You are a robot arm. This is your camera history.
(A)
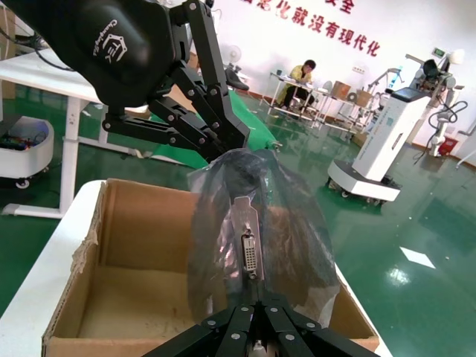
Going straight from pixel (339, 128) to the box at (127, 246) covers 5.8 m.
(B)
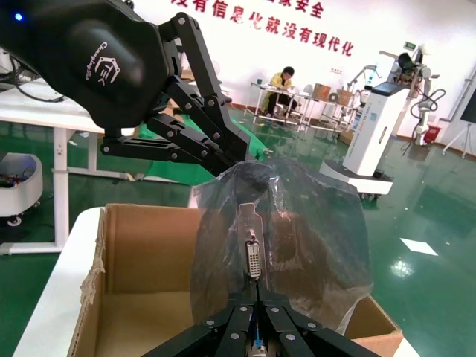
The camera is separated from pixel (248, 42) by 5.8 m.
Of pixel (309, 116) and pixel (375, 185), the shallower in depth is pixel (375, 185).
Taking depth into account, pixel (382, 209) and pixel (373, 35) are 4.7 m apart.
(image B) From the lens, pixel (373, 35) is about 6.1 m away.
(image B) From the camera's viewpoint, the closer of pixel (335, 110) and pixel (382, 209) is pixel (382, 209).
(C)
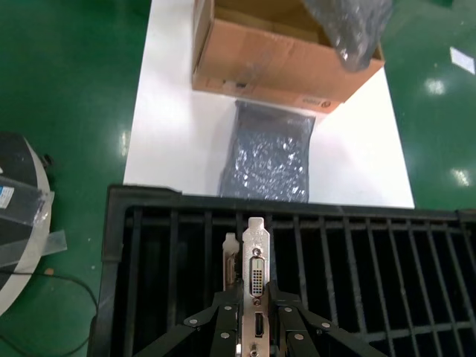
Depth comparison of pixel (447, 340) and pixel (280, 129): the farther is pixel (280, 129).
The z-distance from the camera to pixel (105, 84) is 1.2 m.
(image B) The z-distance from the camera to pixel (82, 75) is 0.2 m.
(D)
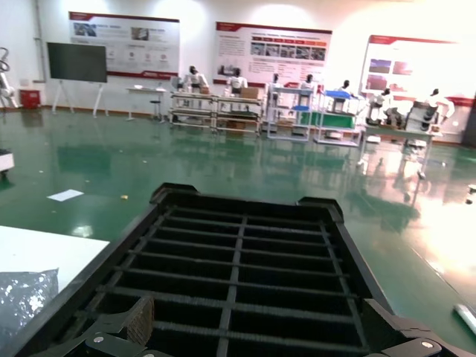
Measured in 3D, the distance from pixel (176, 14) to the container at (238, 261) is 7.7 m.
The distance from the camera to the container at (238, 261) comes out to 0.4 m.
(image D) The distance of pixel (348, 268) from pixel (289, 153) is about 4.8 m.
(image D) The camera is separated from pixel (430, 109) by 4.1 m.
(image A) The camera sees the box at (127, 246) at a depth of 0.5 m.
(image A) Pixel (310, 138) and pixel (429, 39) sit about 3.7 m from each other.
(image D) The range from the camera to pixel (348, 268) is 0.4 m.
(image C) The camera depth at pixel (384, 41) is 2.1 m.
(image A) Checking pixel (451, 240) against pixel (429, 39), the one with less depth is pixel (451, 240).
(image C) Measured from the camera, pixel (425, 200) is 1.7 m away.
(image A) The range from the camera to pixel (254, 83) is 6.0 m.
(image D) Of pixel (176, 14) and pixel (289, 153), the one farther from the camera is pixel (176, 14).
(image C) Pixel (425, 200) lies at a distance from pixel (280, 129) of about 1.5 m.
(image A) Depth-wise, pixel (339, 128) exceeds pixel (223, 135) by 5.5 m.
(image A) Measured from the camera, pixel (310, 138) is 4.9 m away.
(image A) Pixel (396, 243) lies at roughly 2.5 m from the camera.
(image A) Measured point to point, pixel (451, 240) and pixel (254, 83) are 4.4 m apart.
